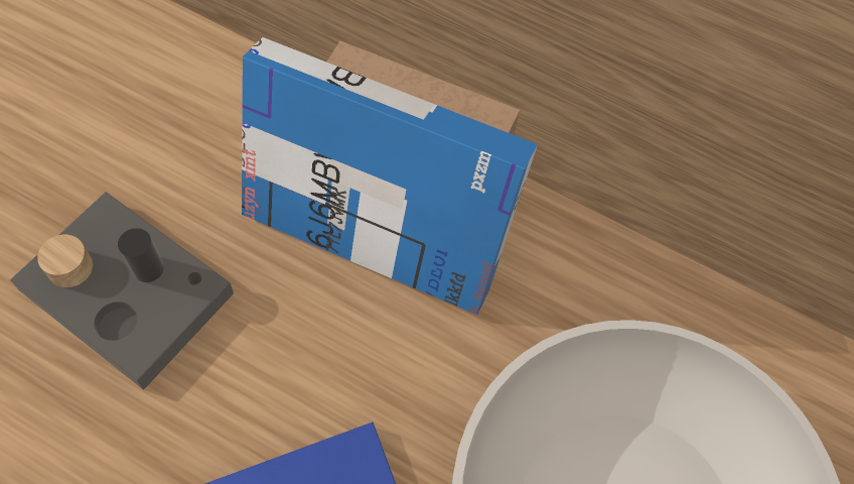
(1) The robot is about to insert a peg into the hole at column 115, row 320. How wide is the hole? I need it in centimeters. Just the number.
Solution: 2.0
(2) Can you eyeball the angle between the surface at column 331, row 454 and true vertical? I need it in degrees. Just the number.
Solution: 90
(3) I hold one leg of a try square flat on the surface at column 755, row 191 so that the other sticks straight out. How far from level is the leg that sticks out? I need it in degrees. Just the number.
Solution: 0
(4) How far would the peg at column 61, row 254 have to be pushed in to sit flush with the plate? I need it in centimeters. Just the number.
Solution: 1.4
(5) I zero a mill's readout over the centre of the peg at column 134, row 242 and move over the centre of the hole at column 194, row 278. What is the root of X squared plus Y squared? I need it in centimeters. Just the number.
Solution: 2.4
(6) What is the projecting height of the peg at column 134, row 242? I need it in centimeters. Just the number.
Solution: 2.8
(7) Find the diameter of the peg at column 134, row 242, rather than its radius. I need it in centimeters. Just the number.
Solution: 1.5
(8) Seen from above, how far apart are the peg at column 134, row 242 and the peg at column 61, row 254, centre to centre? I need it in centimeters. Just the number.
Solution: 3.8
